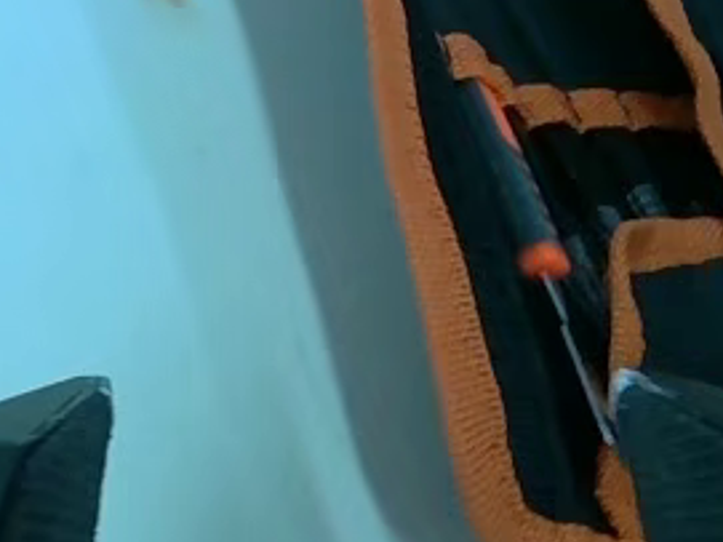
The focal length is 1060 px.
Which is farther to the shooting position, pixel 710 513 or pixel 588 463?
pixel 588 463

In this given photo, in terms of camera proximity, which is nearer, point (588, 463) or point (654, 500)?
point (654, 500)

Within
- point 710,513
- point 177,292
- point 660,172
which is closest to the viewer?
point 710,513

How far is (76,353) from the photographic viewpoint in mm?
144

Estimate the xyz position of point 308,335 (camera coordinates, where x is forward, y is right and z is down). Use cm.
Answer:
(16.3, -0.9, 1.0)

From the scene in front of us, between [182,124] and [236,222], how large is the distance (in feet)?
0.072

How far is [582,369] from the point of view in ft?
0.580

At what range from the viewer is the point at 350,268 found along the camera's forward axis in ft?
0.572

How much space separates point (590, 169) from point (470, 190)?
37mm

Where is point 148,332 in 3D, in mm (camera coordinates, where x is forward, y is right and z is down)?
(151, -31, 9)

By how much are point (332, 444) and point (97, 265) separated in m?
0.044

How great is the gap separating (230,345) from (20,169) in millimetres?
43

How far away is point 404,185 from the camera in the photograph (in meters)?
0.175

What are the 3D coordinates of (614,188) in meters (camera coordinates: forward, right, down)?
(0.208, 0.049, -0.016)

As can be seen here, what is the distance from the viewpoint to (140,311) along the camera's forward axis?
0.502 ft

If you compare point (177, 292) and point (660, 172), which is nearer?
point (177, 292)

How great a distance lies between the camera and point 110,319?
0.150m

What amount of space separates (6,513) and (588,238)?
14.8cm

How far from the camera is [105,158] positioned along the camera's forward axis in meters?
0.168

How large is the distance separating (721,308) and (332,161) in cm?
7.7

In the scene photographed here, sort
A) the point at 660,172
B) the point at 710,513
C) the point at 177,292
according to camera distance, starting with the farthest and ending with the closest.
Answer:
the point at 660,172 → the point at 177,292 → the point at 710,513

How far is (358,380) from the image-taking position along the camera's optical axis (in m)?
0.162

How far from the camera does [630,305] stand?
0.623ft
